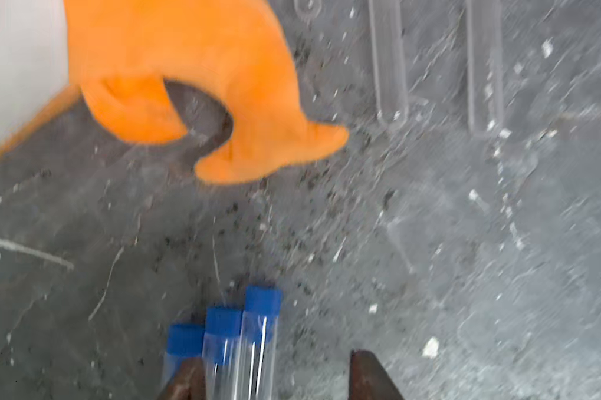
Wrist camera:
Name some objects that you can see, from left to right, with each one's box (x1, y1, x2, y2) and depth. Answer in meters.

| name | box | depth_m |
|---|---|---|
| blue plastic cap | [166, 323, 205, 359] | 0.166 |
| blue plastic cap | [205, 306, 242, 339] | 0.165 |
| blue plastic cap | [244, 286, 283, 318] | 0.164 |

